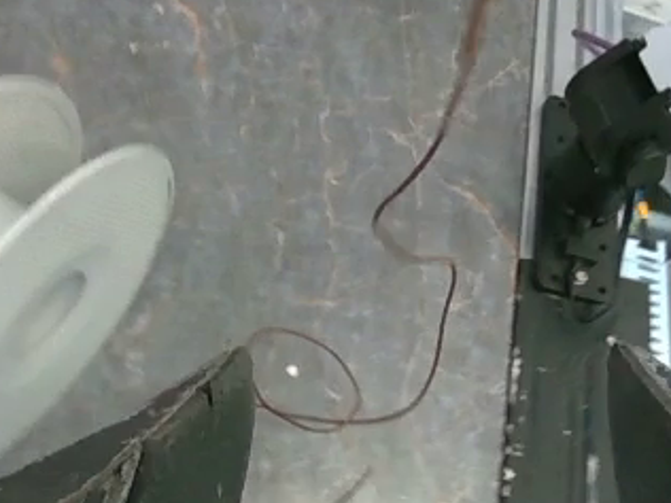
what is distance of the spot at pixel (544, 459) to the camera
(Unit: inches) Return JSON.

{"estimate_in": 22.0}

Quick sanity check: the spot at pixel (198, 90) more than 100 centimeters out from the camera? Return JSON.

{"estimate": false}

